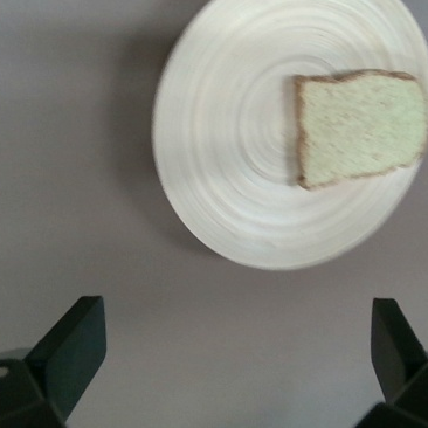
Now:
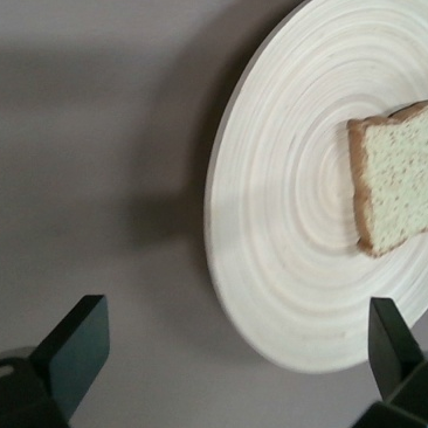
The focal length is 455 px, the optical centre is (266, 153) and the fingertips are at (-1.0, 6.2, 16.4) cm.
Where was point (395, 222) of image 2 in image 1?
[327, 164]
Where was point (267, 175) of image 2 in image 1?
[214, 108]
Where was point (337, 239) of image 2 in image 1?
[278, 169]
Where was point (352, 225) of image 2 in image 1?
[294, 161]
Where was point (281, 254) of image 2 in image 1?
[224, 169]
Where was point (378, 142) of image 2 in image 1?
[314, 94]
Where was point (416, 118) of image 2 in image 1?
[354, 80]
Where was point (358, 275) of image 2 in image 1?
[295, 203]
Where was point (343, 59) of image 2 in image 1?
[289, 24]
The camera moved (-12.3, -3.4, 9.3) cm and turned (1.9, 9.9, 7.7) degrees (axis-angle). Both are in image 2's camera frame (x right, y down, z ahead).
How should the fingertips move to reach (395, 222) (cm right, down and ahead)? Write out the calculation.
Match in image 1: (327, 164)
Lens distortion: small
With the camera's turn undone = (327, 164) rotated by (-1.9, -9.9, -7.7) degrees = (250, 176)
Parallax in x = 250 - 395 = -145 px
Pixels from centre = 250 - 266 = -16 px
Depth = (focal length × move right - pixels from centre × move ahead) / parallax = (455 × (-12.3) - (-16) × 9.3) / (-145) = (-5596.5 - (-148.8)) / (-145) = -5447.7 / (-145) = 37.6 cm
Right of the camera = (x - centre x) × depth / focal length = (395 - 266) × 37.6 / 455 = 10.7 cm
Down from the camera = (y - centre y) × depth / focal length = (222 - 153) × 37.6 / 455 = 5.7 cm
Offset = (right, down, depth) - fingertips = (10.7, 5.7, 37.6) - (-1.0, 6.2, 16.4) = (11.7, -0.5, 21.2) cm
Between the fingers? no
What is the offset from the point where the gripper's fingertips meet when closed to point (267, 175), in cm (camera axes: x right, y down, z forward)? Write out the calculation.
Match in image 1: (214, 108)
Lens distortion: small
With the camera's turn undone = (214, 108) rotated by (-1.9, -9.9, -7.7) degrees = (128, 135)
Parallax in x = 128 - 267 = -139 px
Pixels from centre = 128 - 266 = -138 px
Depth = (focal length × move right - pixels from centre × move ahead) / parallax = (455 × (-12.3) - (-138) × 9.3) / (-139) = (-5596.5 - (-1283.4)) / (-139) = -4313.1 / (-139) = 31.0 cm
Right of the camera = (x - centre x) × depth / focal length = (267 - 266) × 31.0 / 455 = 0.1 cm
Down from the camera = (y - centre y) × depth / focal length = (175 - 153) × 31.0 / 455 = 1.5 cm
Offset = (right, down, depth) - fingertips = (0.1, 1.5, 31.0) - (-1.0, 6.2, 16.4) = (1.1, -4.7, 14.6) cm
Between the fingers? no
